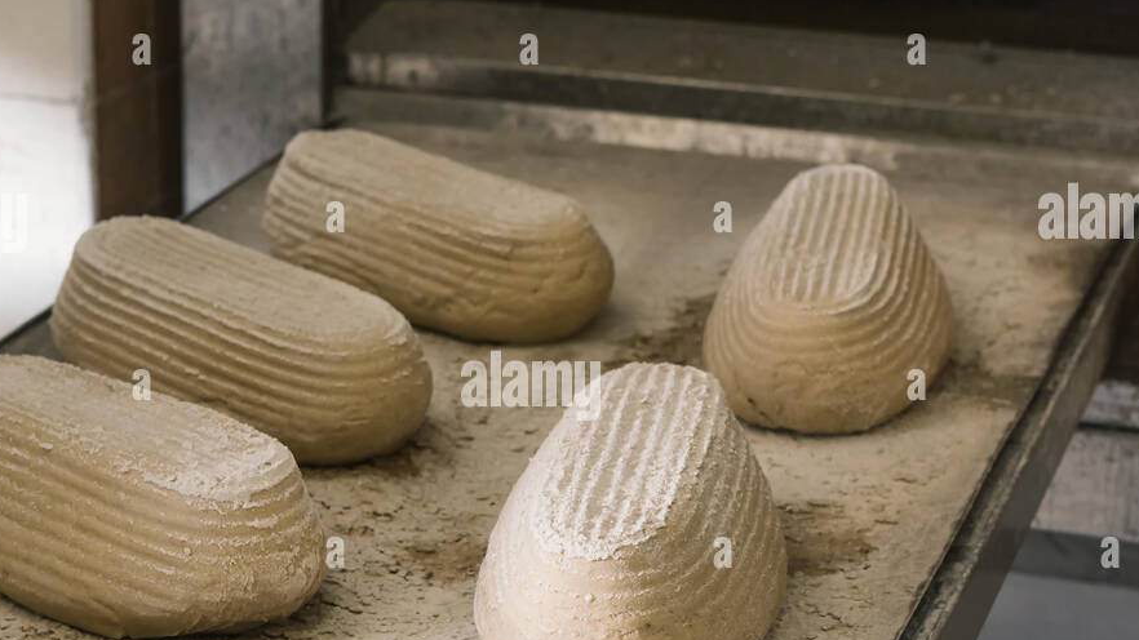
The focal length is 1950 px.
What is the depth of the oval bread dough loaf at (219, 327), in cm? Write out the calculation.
Edge pixels: (66, 270), (428, 415)
Physical size ≈ 33.3 cm
Apparent size = √((428 - 66)² + (415 - 270)²) = 390 px
Depth = focal length × physical size / apparent size = 1950 × 33.3 / 390 = 166.5 cm
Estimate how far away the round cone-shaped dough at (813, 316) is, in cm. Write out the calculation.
Edge pixels: (832, 163), (832, 434)
Physical size ≈ 24.2 cm
Apparent size = 434 - 163 = 271 px
Depth = focal length × physical size / apparent size = 1950 × 24.2 / 271 = 174.1 cm
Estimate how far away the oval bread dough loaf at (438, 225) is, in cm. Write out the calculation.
Edge pixels: (268, 185), (610, 298)
Physical size ≈ 35.4 cm
Apparent size = √((610 - 268)² + (298 - 185)²) = 360 px
Depth = focal length × physical size / apparent size = 1950 × 35.4 / 360 = 191.8 cm
